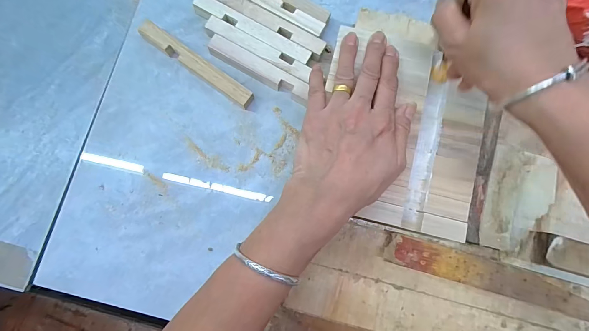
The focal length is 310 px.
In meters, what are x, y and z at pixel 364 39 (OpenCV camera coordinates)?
(0.067, -0.122, 0.297)

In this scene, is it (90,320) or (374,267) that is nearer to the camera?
(374,267)

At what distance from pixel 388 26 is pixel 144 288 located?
0.386m

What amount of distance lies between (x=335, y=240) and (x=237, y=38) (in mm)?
252

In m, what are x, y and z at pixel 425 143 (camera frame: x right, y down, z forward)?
(0.123, -0.021, 0.291)

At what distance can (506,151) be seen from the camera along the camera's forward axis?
303mm

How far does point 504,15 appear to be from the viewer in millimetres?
188

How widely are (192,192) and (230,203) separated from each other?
4.5cm

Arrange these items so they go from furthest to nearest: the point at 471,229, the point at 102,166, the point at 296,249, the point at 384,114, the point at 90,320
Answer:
the point at 90,320 → the point at 102,166 → the point at 471,229 → the point at 384,114 → the point at 296,249

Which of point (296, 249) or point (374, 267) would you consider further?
point (374, 267)

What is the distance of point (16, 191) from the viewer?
34.1 centimetres

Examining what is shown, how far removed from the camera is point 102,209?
341 millimetres

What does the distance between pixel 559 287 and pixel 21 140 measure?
1.881 ft

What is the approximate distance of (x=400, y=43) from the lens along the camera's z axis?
12.71 inches

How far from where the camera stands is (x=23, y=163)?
0.346 meters

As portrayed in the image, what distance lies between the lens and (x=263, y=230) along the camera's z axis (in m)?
0.237

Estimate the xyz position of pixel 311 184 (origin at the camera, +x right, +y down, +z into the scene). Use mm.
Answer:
(13, 15, 239)

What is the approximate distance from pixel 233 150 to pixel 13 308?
1.744ft

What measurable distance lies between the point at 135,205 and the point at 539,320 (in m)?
0.428

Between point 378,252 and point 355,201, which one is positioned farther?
point 378,252

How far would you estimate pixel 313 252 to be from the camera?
22.6 centimetres

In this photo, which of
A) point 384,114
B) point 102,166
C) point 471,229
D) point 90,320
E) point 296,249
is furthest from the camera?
point 90,320

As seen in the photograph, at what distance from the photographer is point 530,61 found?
0.607 ft
